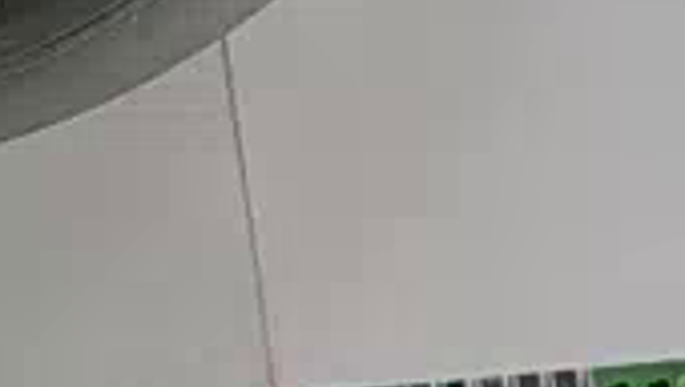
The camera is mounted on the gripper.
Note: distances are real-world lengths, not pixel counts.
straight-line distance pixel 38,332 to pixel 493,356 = 204 mm
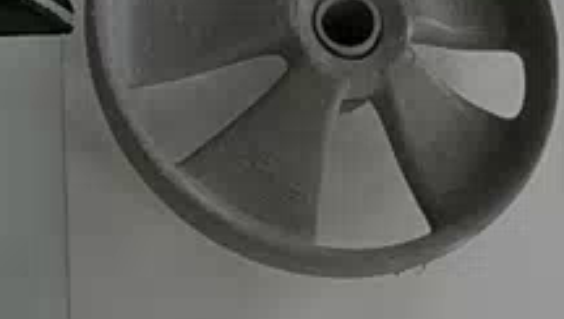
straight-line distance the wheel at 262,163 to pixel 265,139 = 13 mm
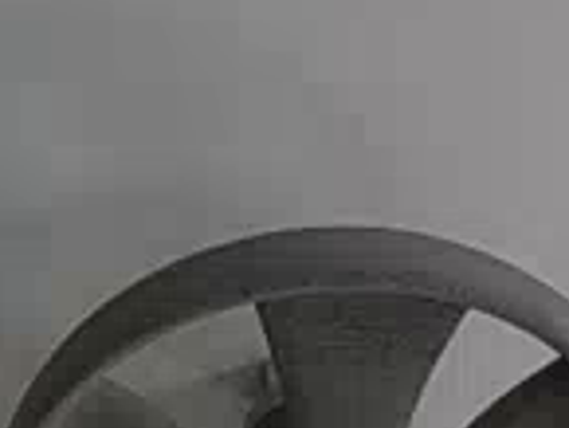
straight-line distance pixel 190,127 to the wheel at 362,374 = 174 mm
